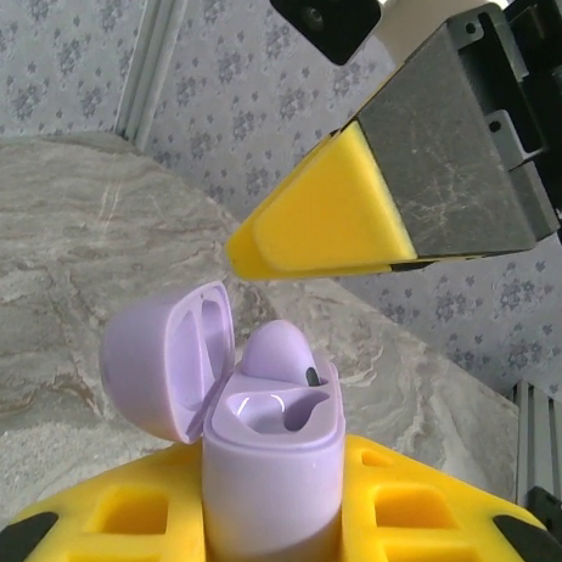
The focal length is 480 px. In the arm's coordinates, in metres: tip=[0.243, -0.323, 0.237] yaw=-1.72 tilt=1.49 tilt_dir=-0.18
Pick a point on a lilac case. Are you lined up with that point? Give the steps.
Lilac case: at (267, 456)
Where the gripper would land if it went straight down: (273, 466)
Error right in the image ≈ -0.011 m
Error up in the image ≈ -0.021 m, ignoring height (the point only appears above the landing spot because of the viewpoint)
Image right, in the arm's axes = (cos(yaw), sin(yaw)) = (cos(-1.72), sin(-1.72)) = (-0.149, -0.989)
Image up, in the arm's axes = (-sin(yaw), cos(yaw)) = (0.989, -0.149)
Move = error right × image right + error up × image up = -0.011 × (-0.149, -0.989) + (-0.021) × (0.989, -0.149) = (-0.019, 0.014) m
New position = tip + move = (0.243, -0.323) + (-0.019, 0.014) = (0.224, -0.309) m
Distance to move = √((-0.019)² + 0.014²) = 0.024 m
Lined up (within 0.02 m)? 0.024 ≥ 0.02, so no
